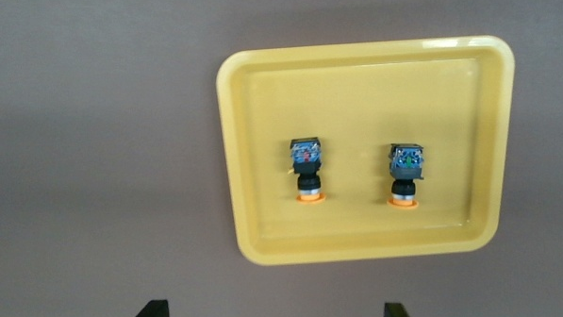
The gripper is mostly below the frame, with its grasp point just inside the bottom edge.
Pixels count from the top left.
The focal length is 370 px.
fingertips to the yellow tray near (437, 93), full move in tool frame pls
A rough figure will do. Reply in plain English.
Go 7 inches to the right, 5 inches up and 11 inches forward.
